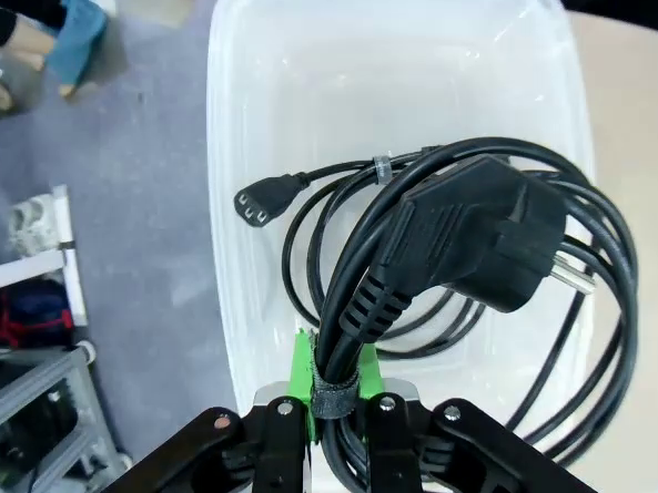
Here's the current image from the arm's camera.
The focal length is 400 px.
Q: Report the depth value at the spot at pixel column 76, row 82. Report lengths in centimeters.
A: Close to 114.7cm.
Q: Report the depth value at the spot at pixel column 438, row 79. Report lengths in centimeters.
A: Close to 29.2cm.
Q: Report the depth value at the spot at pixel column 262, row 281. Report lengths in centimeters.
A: Close to 30.5cm.
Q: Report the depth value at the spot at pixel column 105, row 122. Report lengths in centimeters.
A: Close to 116.0cm.
